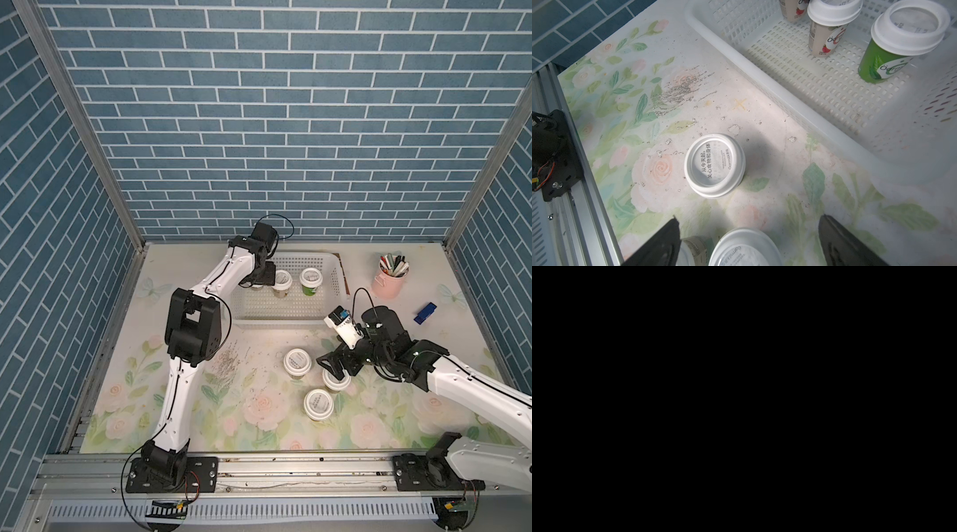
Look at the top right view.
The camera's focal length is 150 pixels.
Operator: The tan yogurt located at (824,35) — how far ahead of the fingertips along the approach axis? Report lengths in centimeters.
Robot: 20.7 cm
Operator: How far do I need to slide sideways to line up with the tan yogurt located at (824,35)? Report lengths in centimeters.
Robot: 11.7 cm to the right
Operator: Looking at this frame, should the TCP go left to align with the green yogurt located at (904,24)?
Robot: no
